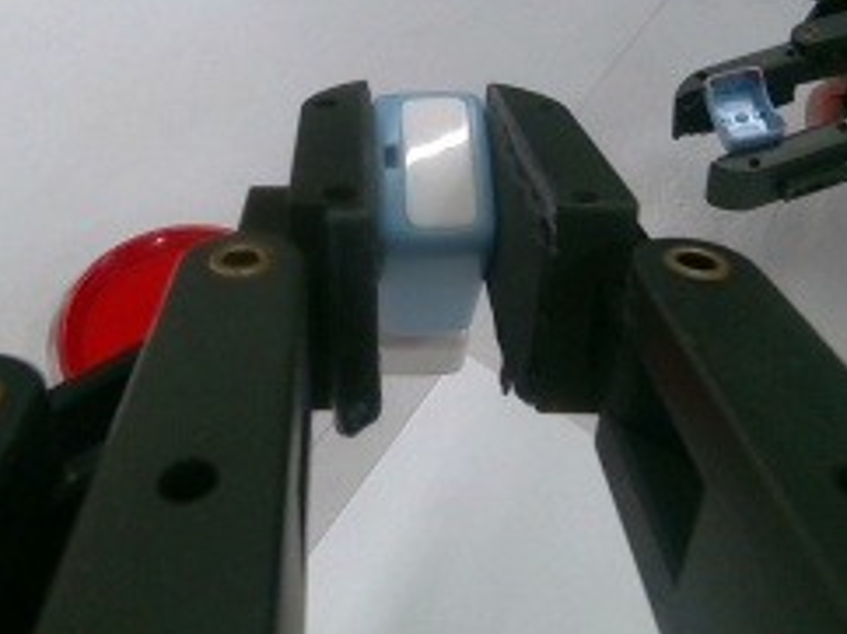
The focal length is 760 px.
<question>how far away is the dish at (124, 302) from the camera in this shot
Reply in plain English.</question>
<answer>Looks like 228 mm.</answer>
<question>is the cap at (740, 106) over 7 mm wide
(yes/no)</question>
<answer>yes</answer>
